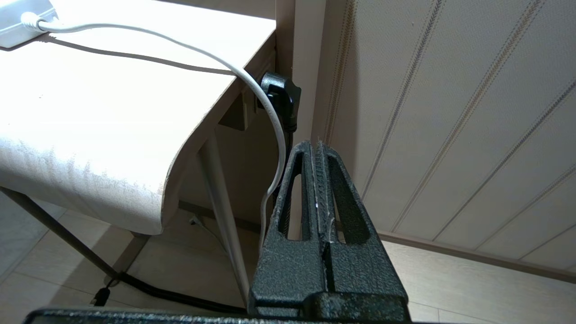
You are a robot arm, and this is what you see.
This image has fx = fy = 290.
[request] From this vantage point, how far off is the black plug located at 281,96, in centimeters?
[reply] 26.3 cm
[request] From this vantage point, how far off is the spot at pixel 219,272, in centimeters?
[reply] 87.8 cm
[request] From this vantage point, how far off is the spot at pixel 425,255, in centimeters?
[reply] 92.7 cm
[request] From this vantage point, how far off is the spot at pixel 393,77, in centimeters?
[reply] 51.9 cm
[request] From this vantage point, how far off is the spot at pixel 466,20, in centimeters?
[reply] 42.9 cm
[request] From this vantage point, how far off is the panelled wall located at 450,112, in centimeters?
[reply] 53.9 cm
